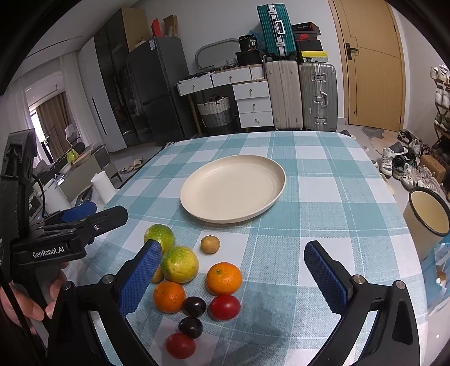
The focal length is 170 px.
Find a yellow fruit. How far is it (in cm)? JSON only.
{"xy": [210, 244], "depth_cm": 22.0}
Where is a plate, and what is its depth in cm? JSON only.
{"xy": [235, 188], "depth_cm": 33.2}
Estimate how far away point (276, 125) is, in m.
1.59
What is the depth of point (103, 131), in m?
2.38
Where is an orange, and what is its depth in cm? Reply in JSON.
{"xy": [224, 277], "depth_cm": 16.8}
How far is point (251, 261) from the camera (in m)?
0.21
